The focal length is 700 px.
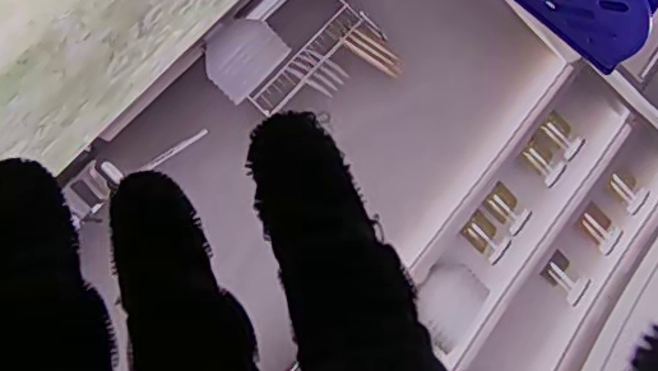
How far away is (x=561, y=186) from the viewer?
0.96 meters

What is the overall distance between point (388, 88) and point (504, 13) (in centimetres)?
24.5

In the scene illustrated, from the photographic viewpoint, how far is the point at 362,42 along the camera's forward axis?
35.37 inches

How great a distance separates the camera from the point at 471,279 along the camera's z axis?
858mm

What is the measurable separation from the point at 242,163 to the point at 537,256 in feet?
1.29

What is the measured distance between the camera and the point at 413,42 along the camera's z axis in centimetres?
93.0

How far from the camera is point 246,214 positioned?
0.77 metres

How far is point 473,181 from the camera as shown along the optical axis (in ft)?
2.96

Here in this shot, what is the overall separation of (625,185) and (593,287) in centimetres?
16.9

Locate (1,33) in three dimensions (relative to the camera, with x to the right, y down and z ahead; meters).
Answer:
(-0.161, -0.074, 0.322)

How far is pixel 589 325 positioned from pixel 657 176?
26.9 centimetres

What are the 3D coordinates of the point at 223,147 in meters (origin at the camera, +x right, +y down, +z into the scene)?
(-0.121, -0.044, 0.782)

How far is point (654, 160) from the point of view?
104.8 cm

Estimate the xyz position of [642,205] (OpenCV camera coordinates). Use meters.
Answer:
(0.426, 0.024, 1.015)

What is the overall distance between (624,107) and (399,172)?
15.88 inches

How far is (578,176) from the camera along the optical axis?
98.2cm

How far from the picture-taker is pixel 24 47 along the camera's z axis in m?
0.35
